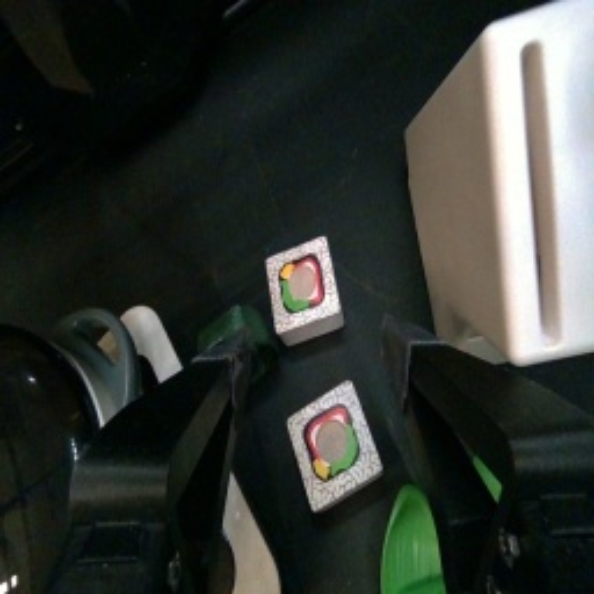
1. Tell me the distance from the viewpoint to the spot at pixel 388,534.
0.169 m
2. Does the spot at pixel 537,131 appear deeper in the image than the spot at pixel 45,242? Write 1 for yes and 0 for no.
0
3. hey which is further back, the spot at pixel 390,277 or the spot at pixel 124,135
The spot at pixel 124,135
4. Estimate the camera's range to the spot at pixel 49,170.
0.356 m
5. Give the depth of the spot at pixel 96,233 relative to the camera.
0.313 m
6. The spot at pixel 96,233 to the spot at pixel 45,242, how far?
0.060 m
